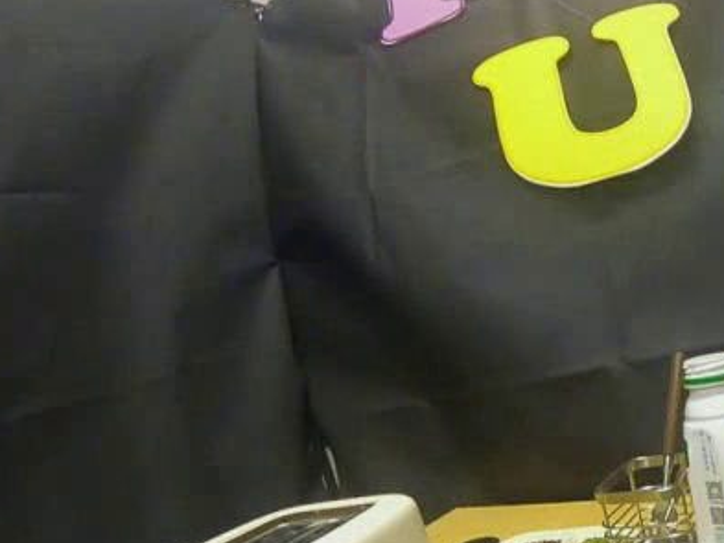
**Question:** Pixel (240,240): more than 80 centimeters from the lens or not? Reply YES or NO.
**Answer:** YES.

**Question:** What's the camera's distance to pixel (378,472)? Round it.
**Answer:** About 95 centimeters.

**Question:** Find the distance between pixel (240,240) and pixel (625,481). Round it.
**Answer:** About 82 centimeters.

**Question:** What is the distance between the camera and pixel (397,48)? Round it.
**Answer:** About 104 centimeters.

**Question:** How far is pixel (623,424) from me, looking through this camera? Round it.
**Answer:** About 67 centimeters.

